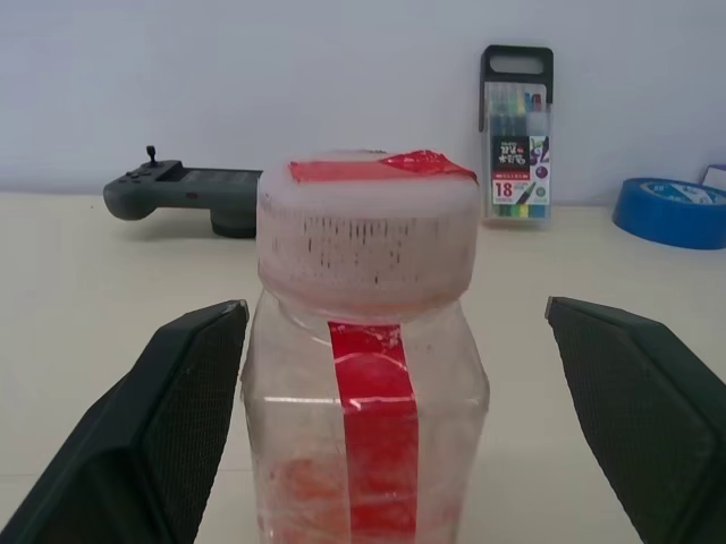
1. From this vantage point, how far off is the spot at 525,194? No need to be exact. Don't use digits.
nineteen inches
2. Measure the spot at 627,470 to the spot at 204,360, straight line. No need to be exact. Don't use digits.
three inches
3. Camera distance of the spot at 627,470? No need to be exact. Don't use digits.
three inches
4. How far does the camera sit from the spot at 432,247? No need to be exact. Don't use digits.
three inches
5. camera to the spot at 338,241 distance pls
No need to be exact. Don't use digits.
three inches
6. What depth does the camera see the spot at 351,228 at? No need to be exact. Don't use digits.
three inches
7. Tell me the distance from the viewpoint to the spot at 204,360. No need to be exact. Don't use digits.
three inches
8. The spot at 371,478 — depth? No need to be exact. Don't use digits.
three inches
